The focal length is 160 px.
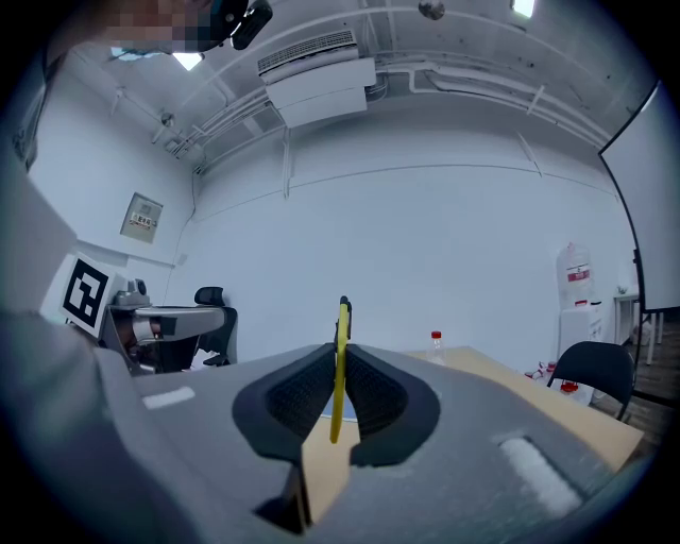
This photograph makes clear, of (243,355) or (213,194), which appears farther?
(213,194)

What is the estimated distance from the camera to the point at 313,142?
4.481 feet

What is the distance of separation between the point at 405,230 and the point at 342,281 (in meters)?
0.54

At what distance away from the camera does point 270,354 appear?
3.564 ft

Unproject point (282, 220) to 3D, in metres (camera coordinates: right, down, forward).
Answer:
(-0.498, -0.393, 1.256)

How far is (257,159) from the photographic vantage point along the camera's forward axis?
1.51m

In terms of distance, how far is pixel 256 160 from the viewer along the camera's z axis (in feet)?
4.97

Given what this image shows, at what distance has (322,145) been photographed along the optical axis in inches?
52.39

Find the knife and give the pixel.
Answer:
(340, 361)

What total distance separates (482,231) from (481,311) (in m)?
0.54

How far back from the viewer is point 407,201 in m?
1.04

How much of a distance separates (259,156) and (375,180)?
4.638ft

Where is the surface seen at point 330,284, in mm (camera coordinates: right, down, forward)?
(-75, 111, 1066)

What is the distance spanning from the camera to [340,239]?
110.3 cm

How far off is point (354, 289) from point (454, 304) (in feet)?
2.09

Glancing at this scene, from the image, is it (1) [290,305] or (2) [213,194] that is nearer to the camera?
(1) [290,305]

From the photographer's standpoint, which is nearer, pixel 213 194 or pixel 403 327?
pixel 403 327

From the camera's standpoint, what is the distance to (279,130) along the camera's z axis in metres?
1.39
